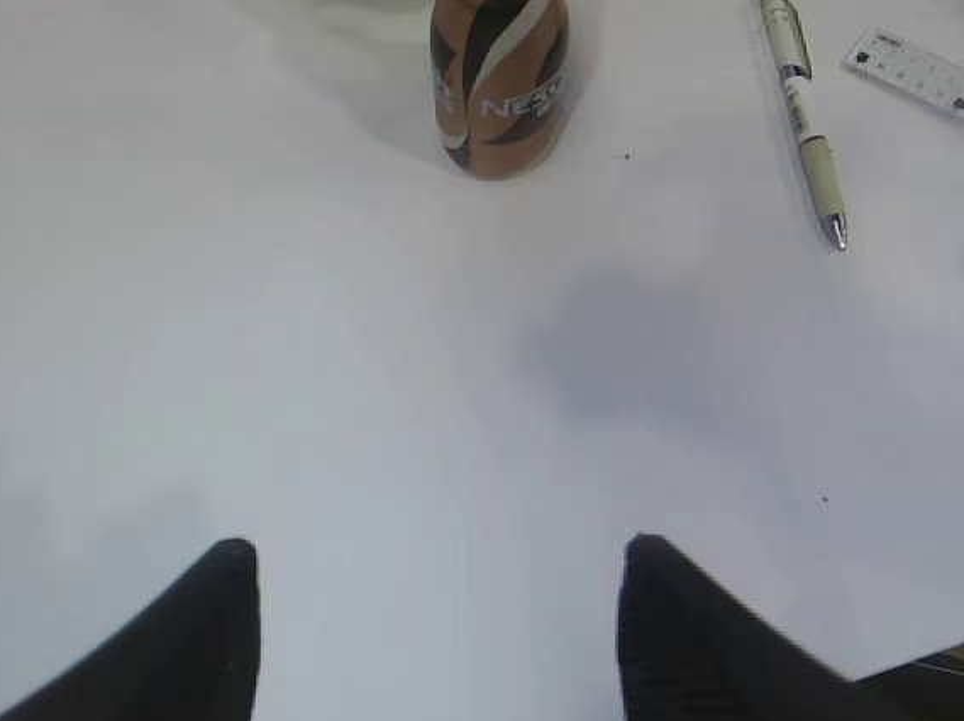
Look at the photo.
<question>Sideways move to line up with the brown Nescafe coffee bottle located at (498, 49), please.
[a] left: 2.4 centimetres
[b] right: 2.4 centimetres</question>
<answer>[b]</answer>
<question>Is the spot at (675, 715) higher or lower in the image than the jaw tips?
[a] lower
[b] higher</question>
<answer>[a]</answer>
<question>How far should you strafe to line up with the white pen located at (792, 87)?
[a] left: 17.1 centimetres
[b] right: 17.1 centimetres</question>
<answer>[b]</answer>
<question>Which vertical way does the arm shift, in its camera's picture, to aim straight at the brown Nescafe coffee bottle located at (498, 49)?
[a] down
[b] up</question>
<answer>[b]</answer>
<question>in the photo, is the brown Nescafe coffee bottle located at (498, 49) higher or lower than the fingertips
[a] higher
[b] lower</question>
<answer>[a]</answer>
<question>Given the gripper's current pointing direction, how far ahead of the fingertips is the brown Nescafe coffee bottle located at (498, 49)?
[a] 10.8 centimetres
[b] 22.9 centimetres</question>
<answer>[b]</answer>
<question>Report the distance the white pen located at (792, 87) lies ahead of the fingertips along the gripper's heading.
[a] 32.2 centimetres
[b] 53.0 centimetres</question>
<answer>[a]</answer>
